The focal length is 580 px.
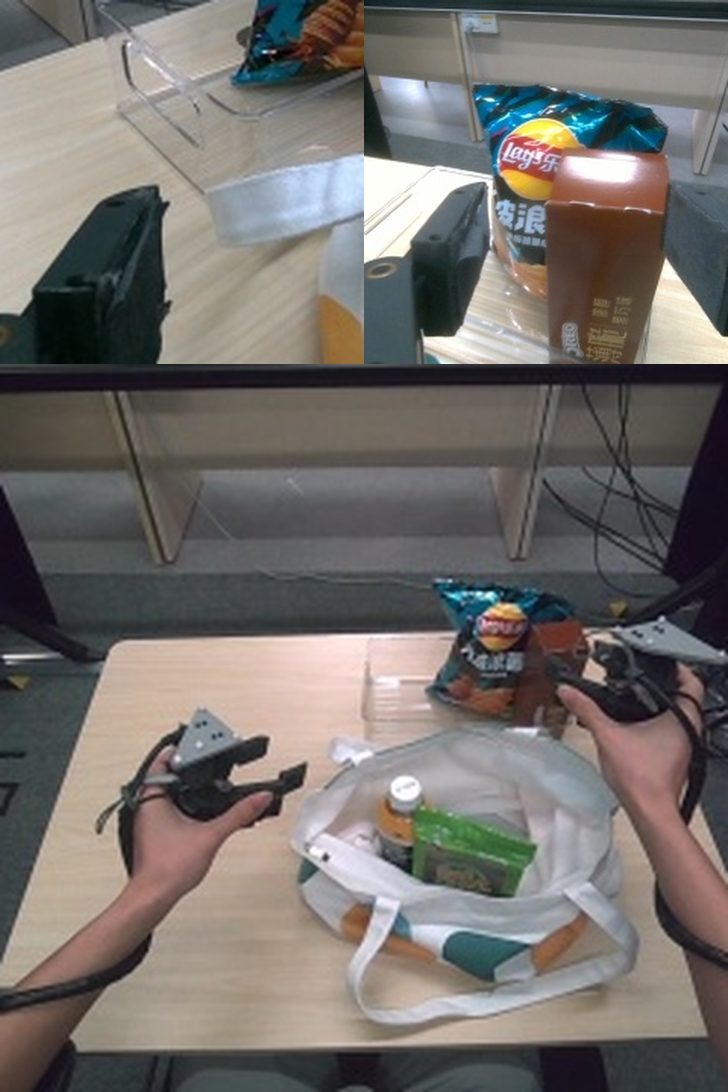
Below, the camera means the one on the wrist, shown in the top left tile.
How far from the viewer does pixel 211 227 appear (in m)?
0.314

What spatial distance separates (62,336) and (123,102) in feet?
1.110

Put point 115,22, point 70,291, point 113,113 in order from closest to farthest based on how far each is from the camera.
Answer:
point 70,291 → point 115,22 → point 113,113

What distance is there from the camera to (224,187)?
0.701ft

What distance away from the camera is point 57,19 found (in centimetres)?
183.6

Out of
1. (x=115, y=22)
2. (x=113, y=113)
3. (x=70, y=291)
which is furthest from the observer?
(x=113, y=113)

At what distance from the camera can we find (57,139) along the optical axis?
1.253ft

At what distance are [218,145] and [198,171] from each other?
5.2cm

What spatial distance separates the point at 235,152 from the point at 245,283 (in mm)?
65

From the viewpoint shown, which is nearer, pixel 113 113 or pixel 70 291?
pixel 70 291

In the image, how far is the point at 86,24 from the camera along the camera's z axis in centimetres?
172.5

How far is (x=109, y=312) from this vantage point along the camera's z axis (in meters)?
0.073

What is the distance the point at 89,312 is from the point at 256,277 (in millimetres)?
224

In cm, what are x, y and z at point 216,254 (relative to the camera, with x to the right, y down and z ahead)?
(1.9, 3.7, 30.0)

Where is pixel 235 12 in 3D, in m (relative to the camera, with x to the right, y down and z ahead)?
(0.041, -0.127, 0.430)

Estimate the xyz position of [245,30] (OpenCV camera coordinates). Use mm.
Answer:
(52, -120, 456)

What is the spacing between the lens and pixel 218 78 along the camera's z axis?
421 mm

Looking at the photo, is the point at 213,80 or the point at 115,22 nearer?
the point at 115,22

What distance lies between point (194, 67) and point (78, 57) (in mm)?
93

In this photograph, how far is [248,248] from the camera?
0.301 metres

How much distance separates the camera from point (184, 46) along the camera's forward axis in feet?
1.504

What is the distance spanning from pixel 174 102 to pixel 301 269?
146mm

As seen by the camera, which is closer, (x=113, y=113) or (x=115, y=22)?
(x=115, y=22)
